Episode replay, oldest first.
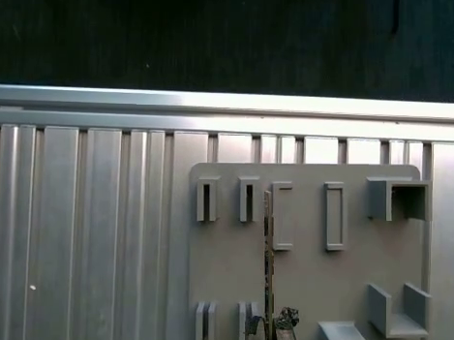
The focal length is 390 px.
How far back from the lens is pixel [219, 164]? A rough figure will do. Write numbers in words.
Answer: thirteen inches
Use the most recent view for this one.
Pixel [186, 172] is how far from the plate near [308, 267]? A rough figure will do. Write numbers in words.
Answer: five inches
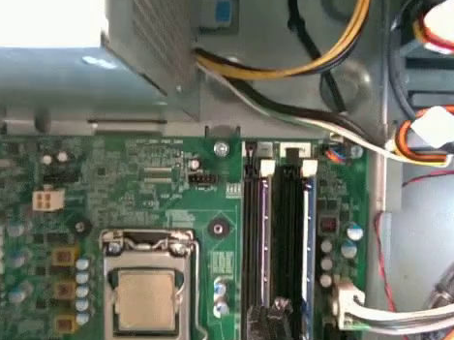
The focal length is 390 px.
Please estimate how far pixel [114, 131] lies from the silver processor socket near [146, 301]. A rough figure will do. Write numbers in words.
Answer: four inches
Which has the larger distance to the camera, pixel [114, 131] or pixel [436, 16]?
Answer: pixel [114, 131]
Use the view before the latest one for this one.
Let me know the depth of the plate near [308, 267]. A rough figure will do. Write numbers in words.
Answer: thirteen inches
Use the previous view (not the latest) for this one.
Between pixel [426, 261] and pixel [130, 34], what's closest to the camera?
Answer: pixel [426, 261]
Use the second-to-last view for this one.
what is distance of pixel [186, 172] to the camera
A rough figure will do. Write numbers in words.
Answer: fourteen inches
